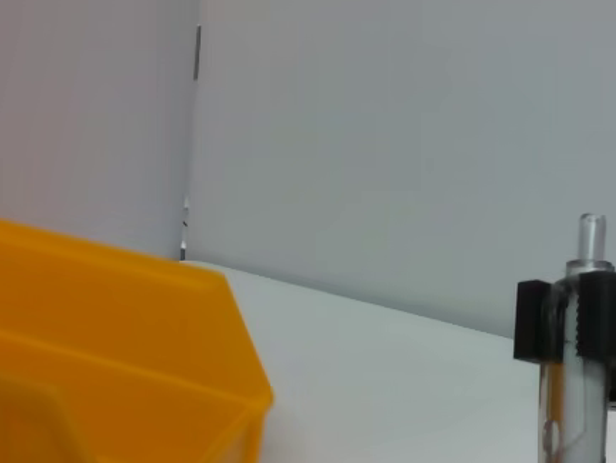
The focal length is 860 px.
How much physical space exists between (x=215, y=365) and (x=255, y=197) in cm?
34.0

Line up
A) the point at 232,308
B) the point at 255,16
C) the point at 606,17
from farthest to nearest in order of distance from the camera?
the point at 255,16 > the point at 606,17 > the point at 232,308

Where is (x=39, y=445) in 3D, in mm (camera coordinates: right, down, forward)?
(-99, 79, 323)

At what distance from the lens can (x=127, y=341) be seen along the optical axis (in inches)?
17.84

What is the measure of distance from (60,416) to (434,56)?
1.513 ft

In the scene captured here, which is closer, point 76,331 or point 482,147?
point 76,331

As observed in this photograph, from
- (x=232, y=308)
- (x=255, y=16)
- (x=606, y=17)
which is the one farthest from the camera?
(x=255, y=16)

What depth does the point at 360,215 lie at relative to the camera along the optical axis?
0.738 metres

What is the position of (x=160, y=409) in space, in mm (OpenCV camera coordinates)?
(-77, 93, 454)

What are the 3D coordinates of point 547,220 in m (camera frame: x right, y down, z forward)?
(0.191, -0.009, 0.686)

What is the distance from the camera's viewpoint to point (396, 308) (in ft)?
2.451

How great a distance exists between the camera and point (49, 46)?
568 mm

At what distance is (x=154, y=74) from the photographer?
0.697 metres

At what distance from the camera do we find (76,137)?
61.6cm

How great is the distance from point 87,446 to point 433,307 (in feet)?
1.503

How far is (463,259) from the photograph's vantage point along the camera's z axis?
2.354 ft

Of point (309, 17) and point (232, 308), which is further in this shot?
point (309, 17)

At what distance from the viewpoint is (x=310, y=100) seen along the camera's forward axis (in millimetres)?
727

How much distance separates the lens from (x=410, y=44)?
0.687m

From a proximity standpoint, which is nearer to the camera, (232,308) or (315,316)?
(232,308)

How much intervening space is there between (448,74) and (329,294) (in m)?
0.212

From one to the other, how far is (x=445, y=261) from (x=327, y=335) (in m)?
0.126

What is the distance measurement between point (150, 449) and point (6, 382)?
158 mm
